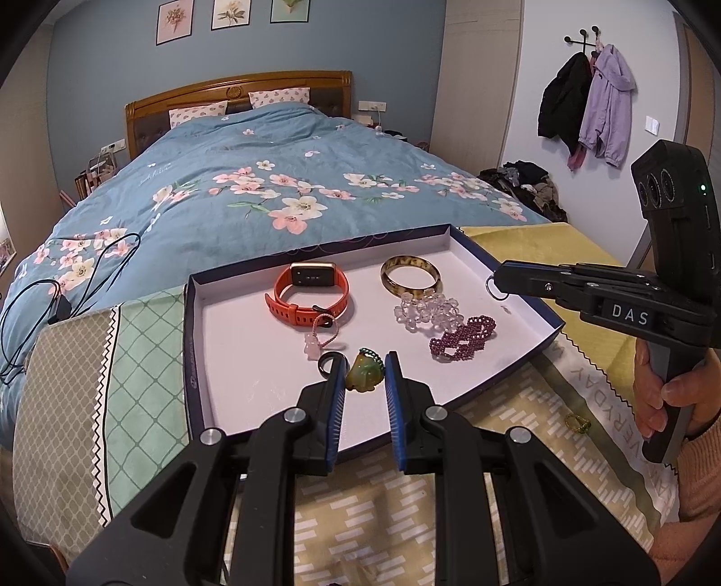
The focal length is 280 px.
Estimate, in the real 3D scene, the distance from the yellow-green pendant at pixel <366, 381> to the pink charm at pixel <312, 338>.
9.9 cm
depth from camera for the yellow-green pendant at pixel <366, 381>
11.9 cm
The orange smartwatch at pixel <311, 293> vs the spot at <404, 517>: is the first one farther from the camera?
Yes
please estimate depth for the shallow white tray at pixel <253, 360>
19.5 cm
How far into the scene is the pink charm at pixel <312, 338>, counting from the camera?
20.9 cm
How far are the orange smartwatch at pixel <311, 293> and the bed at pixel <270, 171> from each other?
62.8 cm
